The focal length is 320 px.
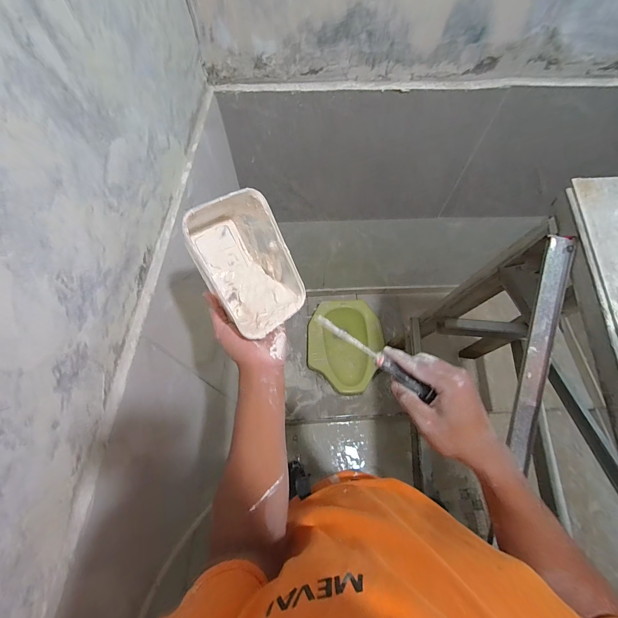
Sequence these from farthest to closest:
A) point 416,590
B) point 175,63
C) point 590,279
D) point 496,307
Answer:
point 496,307
point 175,63
point 590,279
point 416,590

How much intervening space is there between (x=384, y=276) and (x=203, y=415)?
3.430ft

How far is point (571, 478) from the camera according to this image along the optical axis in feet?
4.597

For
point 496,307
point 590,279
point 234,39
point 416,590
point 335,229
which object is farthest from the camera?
point 496,307

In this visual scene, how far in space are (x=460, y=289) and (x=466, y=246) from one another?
59.8 centimetres

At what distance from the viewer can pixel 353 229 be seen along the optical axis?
1.219 metres

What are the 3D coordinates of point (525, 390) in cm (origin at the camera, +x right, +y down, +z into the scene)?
(37.8, 14.2, 55.2)

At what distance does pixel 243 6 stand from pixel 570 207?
69.8cm

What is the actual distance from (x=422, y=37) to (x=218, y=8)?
0.417 m

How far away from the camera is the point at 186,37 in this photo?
0.600 m

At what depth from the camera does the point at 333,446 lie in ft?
4.572

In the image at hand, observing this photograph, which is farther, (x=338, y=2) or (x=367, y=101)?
(x=367, y=101)

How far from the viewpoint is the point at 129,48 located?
434 mm

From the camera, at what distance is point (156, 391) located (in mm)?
538

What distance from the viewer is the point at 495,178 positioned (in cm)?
99.3

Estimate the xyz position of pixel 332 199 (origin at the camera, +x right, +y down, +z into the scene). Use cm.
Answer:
(8.1, -37.2, 107.6)

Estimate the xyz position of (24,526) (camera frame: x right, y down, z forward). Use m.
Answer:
(-0.278, 0.212, 0.308)

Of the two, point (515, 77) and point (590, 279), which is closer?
point (590, 279)

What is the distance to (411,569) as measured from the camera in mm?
273

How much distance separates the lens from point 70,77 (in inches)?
13.37

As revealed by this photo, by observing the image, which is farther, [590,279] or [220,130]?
[220,130]

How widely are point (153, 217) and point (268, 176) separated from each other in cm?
51.6

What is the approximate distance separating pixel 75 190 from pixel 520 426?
29.76 inches
